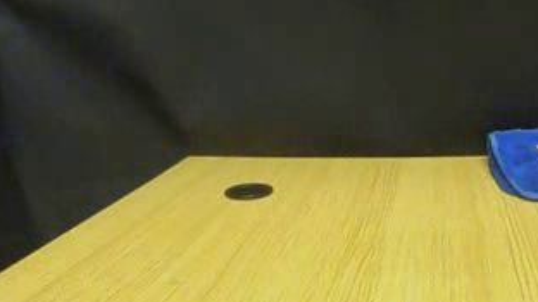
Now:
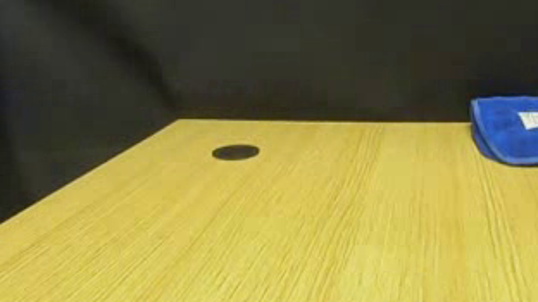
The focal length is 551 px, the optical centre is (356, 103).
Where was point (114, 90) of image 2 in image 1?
[123, 128]
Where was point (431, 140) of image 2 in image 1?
[449, 176]
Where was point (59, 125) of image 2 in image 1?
[67, 161]
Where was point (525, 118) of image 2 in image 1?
out of view
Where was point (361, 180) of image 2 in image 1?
[380, 218]
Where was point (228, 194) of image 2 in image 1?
[243, 235]
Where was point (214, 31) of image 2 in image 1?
[225, 66]
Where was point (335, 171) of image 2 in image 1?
[353, 209]
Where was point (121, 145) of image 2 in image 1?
[131, 182]
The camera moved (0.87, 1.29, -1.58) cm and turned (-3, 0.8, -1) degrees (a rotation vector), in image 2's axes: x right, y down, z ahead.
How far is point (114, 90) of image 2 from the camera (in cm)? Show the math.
In image 1: (123, 128)
Lens distortion: too large to triangulate
Depth: about 72.0 cm
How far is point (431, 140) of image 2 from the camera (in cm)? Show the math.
In image 1: (449, 176)
Lens distortion: too large to triangulate
Depth: about 68.5 cm
